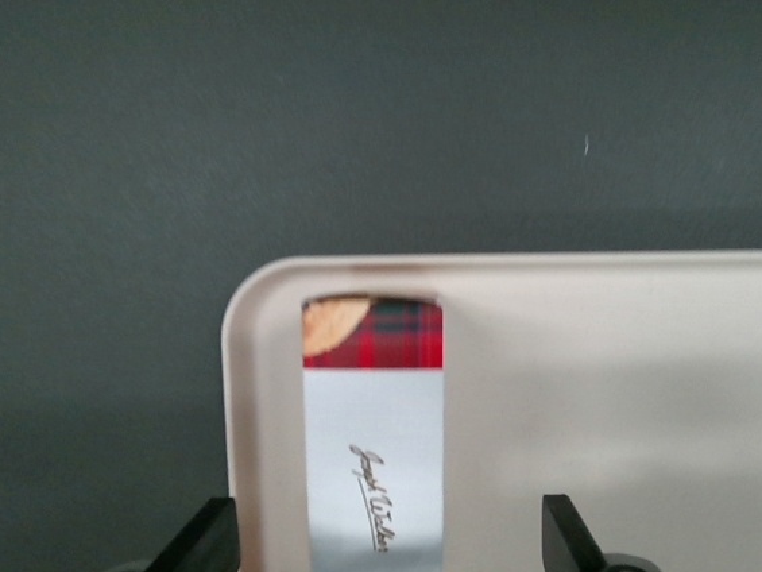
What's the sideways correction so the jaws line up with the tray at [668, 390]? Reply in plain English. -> Something like 4.5 in right.
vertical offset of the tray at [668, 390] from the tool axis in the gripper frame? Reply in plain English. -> 0.7 in up in the tool frame.
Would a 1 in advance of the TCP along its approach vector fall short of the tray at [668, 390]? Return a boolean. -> True
